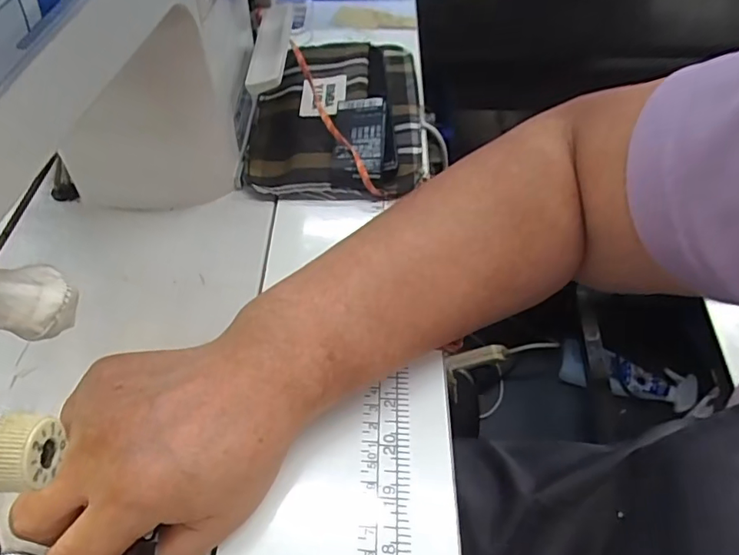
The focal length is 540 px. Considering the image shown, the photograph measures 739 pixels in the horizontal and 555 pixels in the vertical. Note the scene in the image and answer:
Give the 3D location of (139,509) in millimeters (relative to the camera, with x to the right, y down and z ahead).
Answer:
(-84, 85, 188)

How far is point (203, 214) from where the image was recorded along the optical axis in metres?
0.36

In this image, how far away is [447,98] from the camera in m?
1.16

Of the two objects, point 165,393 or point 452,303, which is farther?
point 452,303

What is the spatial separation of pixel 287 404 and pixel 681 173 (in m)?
0.20

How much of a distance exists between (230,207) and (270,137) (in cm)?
7.4

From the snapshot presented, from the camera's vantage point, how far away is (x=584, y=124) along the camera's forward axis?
0.30m

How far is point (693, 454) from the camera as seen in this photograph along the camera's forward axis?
0.24 metres

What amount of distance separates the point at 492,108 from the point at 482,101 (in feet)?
0.16

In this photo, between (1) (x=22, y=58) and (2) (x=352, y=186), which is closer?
(1) (x=22, y=58)

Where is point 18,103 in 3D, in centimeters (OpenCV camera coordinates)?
(-21.3, -10.6, 31.2)

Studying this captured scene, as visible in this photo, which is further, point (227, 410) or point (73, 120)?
point (73, 120)

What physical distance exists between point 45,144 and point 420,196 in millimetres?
242

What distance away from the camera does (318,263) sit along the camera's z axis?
27.0cm

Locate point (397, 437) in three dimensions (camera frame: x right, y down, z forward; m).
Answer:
(0.013, 0.079, 0.265)

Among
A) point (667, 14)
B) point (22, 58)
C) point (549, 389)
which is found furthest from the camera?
point (549, 389)

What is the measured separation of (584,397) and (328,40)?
0.91 metres

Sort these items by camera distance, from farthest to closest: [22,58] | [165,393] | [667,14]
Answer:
[667,14]
[165,393]
[22,58]

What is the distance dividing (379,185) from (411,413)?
0.544ft

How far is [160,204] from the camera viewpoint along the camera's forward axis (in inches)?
14.32

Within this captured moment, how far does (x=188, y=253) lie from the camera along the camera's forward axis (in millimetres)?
339

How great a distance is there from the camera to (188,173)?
1.142 feet

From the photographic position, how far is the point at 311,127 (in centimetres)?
40.8
